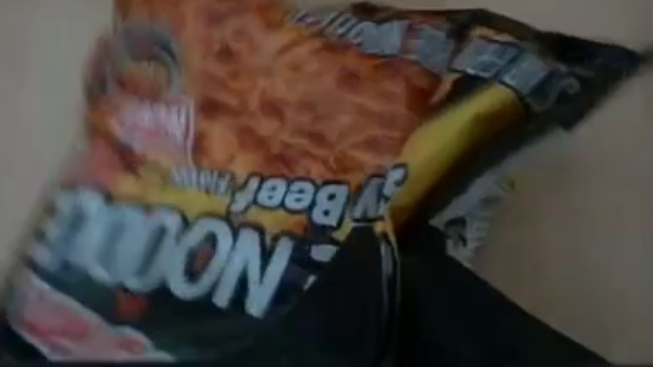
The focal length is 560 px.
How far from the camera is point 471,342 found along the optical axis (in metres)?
0.064

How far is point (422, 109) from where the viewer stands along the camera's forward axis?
112 mm

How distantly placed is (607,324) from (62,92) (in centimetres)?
17.3

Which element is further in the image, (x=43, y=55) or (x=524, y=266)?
(x=43, y=55)

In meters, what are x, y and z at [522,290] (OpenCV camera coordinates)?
(0.047, 0.026, 0.134)

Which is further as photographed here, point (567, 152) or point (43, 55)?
point (43, 55)

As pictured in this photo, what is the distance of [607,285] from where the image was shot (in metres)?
0.129

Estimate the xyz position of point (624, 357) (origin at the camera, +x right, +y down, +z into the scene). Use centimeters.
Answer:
(6.7, 3.9, 12.5)

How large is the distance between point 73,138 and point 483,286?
5.71 inches

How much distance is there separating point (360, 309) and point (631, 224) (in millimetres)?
89

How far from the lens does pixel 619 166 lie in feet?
0.435

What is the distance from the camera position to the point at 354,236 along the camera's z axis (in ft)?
0.334

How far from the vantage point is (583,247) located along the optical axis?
0.132 m

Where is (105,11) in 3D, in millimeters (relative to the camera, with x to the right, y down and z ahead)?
(-73, -57, 184)

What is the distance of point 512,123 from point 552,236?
0.041 meters

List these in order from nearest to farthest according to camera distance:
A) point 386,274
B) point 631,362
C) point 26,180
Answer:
point 386,274
point 631,362
point 26,180

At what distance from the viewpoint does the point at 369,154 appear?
114 mm

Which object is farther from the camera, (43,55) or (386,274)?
(43,55)

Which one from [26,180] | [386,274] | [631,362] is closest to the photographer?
[386,274]

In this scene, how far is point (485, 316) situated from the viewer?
0.230 feet

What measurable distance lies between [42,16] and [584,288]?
19.0cm

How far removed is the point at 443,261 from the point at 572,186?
0.062m

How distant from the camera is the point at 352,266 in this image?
0.283ft
